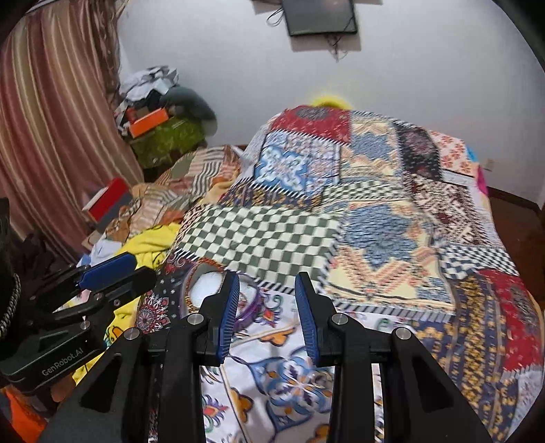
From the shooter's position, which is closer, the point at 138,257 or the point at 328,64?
the point at 138,257

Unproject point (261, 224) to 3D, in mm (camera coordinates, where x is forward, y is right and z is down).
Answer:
(322, -16, 5)

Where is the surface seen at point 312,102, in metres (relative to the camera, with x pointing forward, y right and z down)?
(1.212, 0.264, -0.768)

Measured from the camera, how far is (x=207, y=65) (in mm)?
1174

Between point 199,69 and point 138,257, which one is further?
point 199,69

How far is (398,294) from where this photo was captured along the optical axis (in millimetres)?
201

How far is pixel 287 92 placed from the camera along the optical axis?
121.1 cm

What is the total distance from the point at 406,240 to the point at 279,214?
0.201m

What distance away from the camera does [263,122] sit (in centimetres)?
143.3

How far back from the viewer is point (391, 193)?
1.210 feet

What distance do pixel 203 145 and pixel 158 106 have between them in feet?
1.865

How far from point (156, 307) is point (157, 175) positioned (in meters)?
1.541

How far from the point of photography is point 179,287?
10.96 inches

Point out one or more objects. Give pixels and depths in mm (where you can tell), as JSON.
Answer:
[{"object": "gold-toned chain", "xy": [188, 294]}, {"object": "box", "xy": [205, 288], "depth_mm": 253}]

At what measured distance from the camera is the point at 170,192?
0.831 meters

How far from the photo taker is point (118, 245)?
23.55 inches

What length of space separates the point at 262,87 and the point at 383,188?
120.7 centimetres

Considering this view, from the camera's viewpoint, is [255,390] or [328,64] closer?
[255,390]
